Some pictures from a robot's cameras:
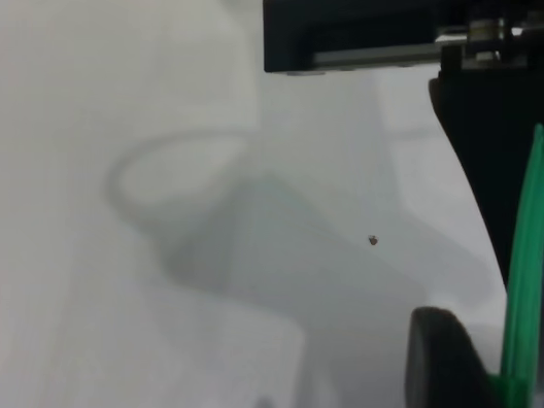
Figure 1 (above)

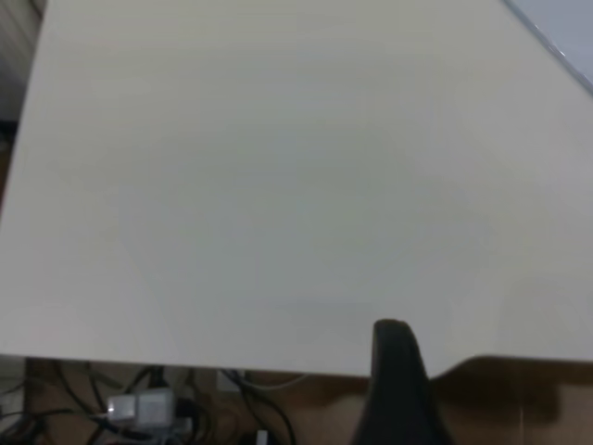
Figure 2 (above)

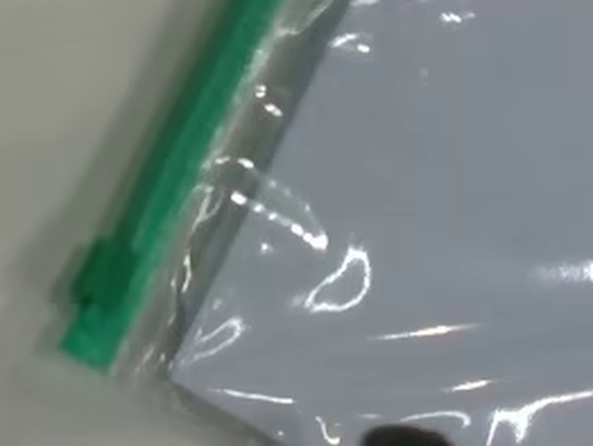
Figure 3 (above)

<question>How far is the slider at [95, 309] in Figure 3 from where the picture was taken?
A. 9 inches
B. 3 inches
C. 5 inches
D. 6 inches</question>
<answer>A</answer>
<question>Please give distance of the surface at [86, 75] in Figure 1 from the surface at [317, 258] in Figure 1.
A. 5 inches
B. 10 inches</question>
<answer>A</answer>
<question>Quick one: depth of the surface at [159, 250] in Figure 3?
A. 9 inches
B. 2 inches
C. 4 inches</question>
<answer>A</answer>
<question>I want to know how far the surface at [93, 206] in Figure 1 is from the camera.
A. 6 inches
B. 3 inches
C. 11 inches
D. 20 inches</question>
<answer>C</answer>
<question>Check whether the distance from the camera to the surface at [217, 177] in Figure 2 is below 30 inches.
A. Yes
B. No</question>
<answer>A</answer>
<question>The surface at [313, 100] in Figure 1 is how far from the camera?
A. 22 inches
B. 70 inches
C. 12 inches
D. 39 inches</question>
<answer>C</answer>
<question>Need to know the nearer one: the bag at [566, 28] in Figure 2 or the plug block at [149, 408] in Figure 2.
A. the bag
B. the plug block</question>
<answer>A</answer>
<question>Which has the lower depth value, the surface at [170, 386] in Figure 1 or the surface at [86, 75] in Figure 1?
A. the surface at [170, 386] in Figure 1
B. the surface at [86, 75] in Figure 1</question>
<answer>A</answer>
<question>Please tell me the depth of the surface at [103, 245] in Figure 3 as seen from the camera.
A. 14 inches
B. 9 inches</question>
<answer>B</answer>
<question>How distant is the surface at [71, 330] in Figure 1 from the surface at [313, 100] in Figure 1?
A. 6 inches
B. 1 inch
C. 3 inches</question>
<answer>A</answer>
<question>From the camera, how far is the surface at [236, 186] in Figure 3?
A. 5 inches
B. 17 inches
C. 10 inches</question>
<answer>C</answer>
